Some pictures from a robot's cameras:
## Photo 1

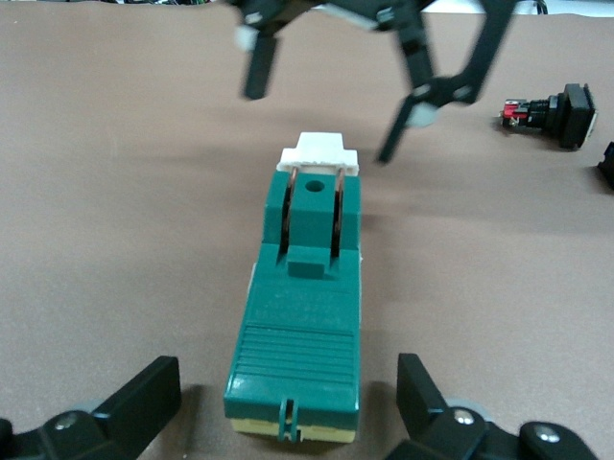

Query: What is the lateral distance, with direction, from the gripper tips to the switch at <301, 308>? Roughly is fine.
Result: right by 7 millimetres
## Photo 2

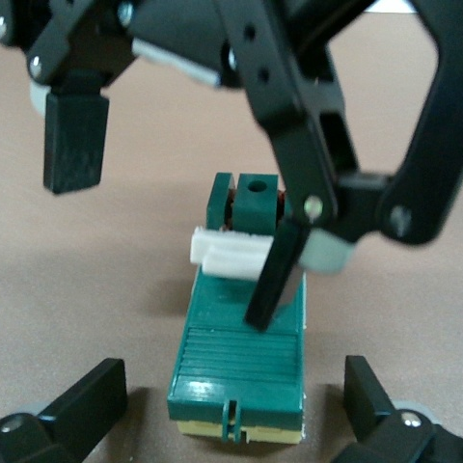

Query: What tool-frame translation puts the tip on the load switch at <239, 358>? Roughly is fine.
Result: right by 5 millimetres, up by 25 millimetres and back by 39 millimetres
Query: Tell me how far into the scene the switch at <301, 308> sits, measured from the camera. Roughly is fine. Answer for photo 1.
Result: approx. 137 millimetres
